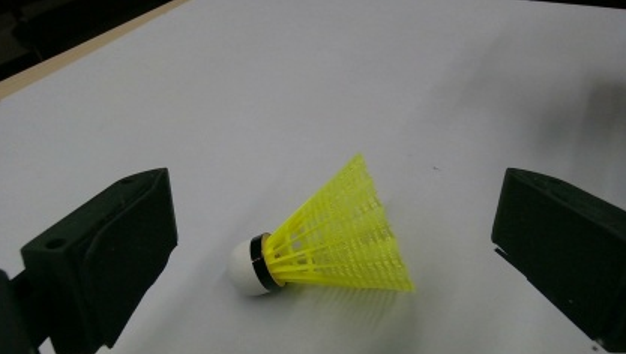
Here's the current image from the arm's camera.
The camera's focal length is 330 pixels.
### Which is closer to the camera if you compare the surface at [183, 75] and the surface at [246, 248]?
The surface at [246, 248].

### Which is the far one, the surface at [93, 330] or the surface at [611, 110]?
The surface at [611, 110].

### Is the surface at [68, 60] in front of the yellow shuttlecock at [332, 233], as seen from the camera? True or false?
False.

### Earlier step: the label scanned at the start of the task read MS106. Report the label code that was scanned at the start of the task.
The label scanned at the start of the task read MS106.

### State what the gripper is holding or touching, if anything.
nothing

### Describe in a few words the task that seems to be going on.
picking up an object from the table

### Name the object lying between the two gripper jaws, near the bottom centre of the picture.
a yellow shuttlecock with a white tip

